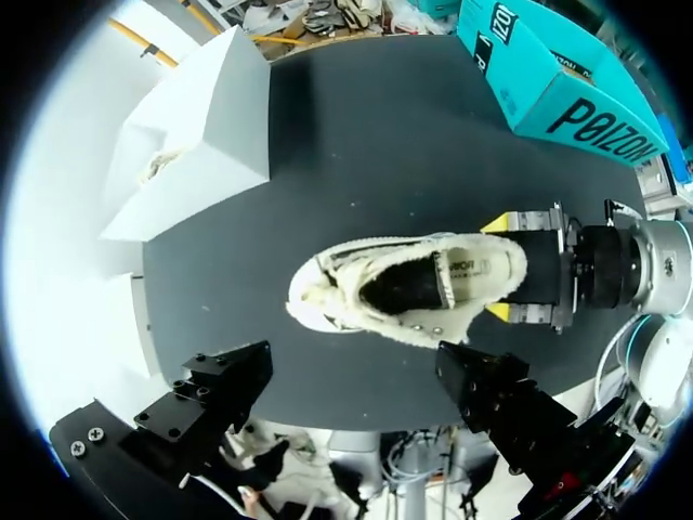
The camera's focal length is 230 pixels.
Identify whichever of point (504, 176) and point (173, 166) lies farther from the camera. Point (504, 176).
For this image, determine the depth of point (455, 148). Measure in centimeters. Approximately 25.2 centimetres.
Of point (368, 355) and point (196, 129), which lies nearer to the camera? Point (196, 129).
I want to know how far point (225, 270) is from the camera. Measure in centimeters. Approximately 31.1 centimetres.
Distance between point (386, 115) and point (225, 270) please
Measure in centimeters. Approximately 32.8 centimetres.
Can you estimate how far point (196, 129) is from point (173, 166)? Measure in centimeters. Approximately 5.2 centimetres.
